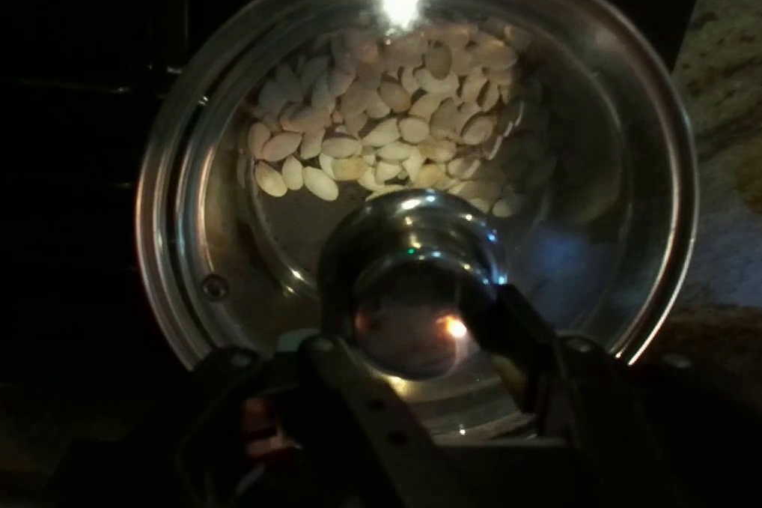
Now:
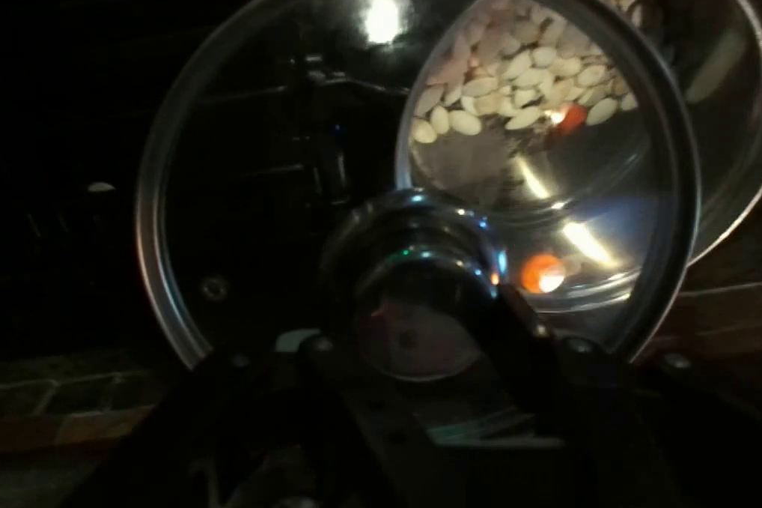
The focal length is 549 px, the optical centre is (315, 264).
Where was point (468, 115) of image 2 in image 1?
[325, 176]
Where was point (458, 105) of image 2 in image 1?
[315, 162]
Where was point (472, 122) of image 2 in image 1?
[329, 185]
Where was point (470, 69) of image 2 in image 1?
[332, 124]
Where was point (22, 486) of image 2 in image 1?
out of view
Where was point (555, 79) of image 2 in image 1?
[424, 161]
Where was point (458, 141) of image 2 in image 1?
[310, 203]
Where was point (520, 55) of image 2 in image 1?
[387, 121]
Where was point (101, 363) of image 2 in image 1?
out of view
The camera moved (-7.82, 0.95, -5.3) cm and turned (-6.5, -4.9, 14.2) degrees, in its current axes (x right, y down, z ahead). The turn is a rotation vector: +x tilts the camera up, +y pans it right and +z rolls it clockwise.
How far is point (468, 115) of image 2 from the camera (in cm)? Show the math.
Match in image 1: (325, 176)
Lens distortion: small
Corrected for the turn = (325, 176) rotated by (6.5, 4.9, -14.2) degrees = (342, 105)
Parallax in x = 342 - 468 = -126 px
Pixels from centre = 342 - 315 = 27 px
Depth = (focal length × move right - pixels from centre × move ahead) / parallax = (549 × (-7.82) - 27 × (-5.3)) / (-126) = (-4293.18 - (-143.1)) / (-126) = -4150.08 / (-126) = 32.9 cm
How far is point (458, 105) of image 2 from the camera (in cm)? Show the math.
Match in image 1: (315, 162)
Lens distortion: small
Corrected for the turn = (315, 162) rotated by (6.5, 4.9, -14.2) degrees = (329, 94)
Parallax in x = 329 - 458 = -129 px
Pixels from centre = 329 - 315 = 14 px
Depth = (focal length × move right - pixels from centre × move ahead) / parallax = (549 × (-7.82) - 14 × (-5.3)) / (-129) = (-4293.18 - (-74.2)) / (-129) = -4218.98 / (-129) = 32.7 cm
